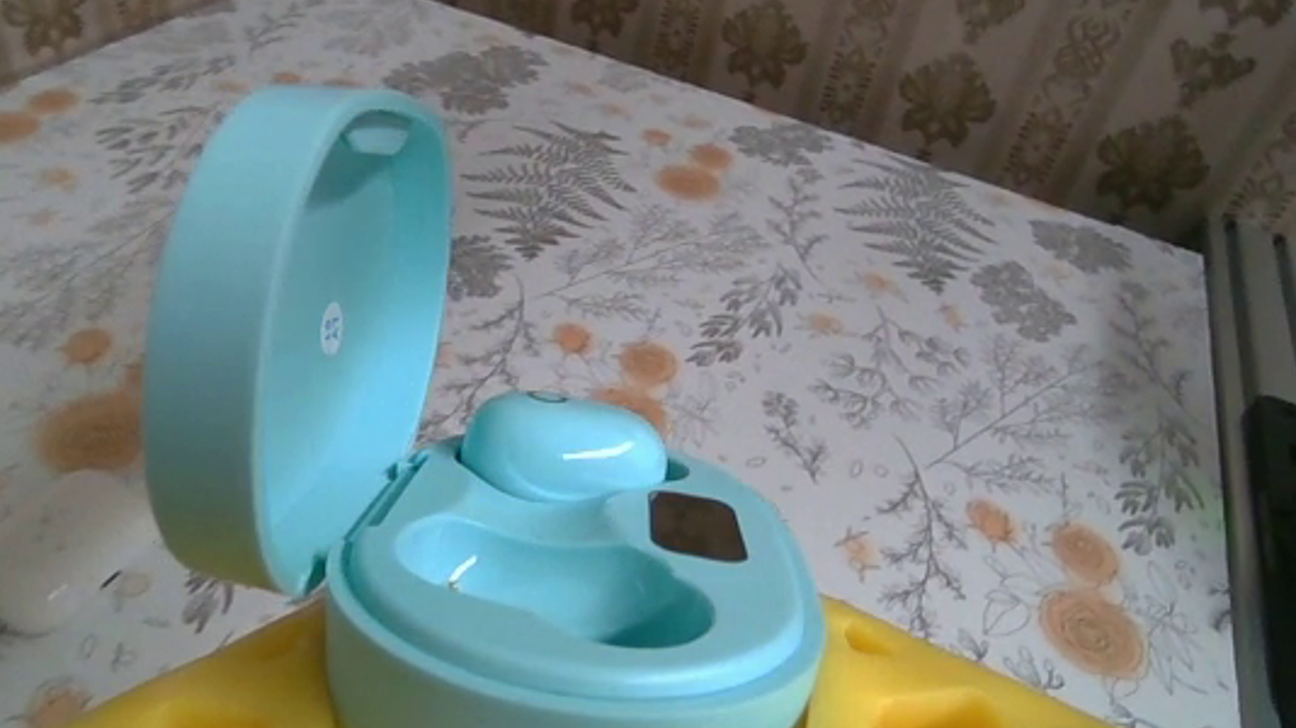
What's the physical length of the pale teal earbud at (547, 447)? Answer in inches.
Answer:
Roughly 0.8 inches.
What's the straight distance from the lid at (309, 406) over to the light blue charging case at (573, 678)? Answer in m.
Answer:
About 0.040 meters apart.
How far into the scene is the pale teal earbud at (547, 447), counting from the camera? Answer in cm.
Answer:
9.1 centimeters from the camera.
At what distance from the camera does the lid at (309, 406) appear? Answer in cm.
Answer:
It's about 8.7 centimeters away.
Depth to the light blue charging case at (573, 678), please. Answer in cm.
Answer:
It's 5.8 centimeters away.
